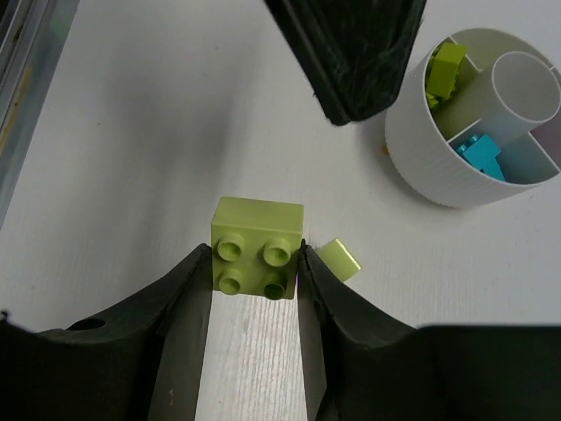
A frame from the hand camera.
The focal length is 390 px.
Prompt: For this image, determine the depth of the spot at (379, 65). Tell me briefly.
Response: In camera coordinates, the spot at (379, 65) has a depth of 0.091 meters.

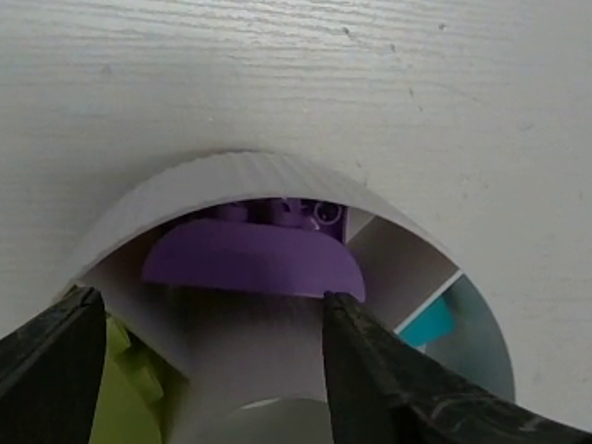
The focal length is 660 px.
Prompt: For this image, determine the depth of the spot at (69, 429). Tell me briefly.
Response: In camera coordinates, the spot at (69, 429) has a depth of 0.115 meters.

